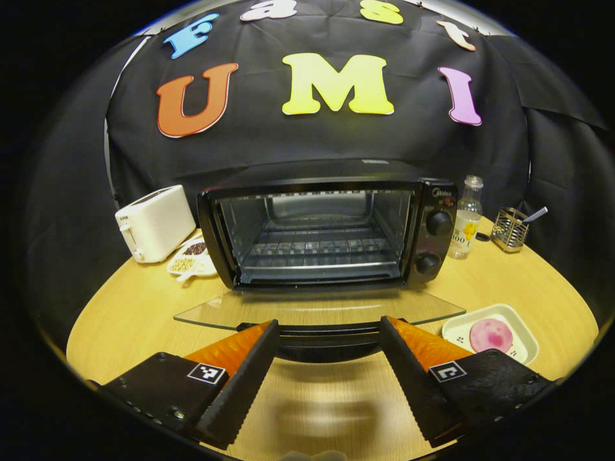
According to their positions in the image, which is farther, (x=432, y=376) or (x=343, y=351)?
(x=343, y=351)

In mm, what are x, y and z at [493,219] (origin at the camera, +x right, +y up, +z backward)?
(759, 60, -607)

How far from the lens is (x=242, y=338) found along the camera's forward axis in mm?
112

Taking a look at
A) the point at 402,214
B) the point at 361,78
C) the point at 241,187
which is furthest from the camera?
the point at 361,78

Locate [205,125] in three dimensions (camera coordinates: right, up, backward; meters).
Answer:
(-0.314, 0.355, -0.498)

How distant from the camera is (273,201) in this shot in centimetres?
45.6

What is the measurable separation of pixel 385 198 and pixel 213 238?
27.4 centimetres

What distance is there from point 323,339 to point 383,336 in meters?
0.044

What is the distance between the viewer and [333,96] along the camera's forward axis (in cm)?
47.9

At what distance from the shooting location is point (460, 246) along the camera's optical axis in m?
0.318

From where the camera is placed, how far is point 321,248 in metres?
0.363

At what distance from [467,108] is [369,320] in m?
0.795

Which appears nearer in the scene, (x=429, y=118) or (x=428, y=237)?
(x=428, y=237)

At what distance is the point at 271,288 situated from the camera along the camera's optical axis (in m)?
0.288

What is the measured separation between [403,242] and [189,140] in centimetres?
64.6

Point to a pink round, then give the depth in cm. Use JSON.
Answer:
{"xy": [491, 334], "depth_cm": 16.3}

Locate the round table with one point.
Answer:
[130,310]

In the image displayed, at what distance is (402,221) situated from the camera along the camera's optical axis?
0.255 m

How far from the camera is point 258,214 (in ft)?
1.304
